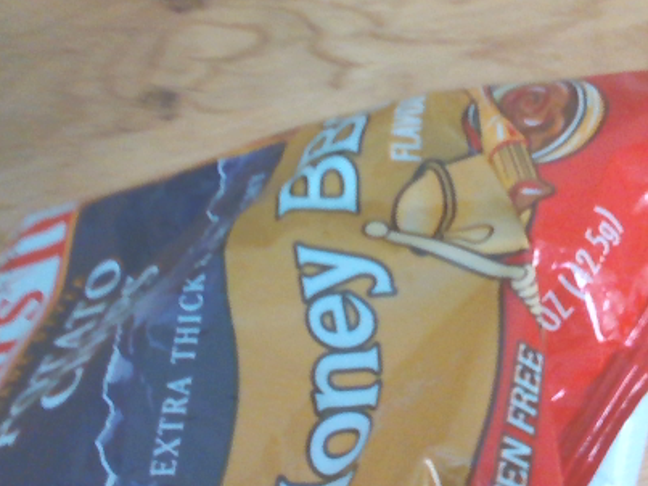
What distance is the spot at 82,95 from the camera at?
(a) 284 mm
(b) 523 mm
(a)

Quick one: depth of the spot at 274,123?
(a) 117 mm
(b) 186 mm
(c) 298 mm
(c)

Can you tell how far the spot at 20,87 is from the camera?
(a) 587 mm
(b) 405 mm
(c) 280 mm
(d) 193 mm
(c)

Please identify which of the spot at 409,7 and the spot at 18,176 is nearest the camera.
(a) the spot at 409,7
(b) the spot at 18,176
(b)

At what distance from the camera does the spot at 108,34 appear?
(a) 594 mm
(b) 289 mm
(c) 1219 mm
(b)

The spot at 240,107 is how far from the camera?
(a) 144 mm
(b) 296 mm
(b)

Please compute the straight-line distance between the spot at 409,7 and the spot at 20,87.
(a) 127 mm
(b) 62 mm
(a)

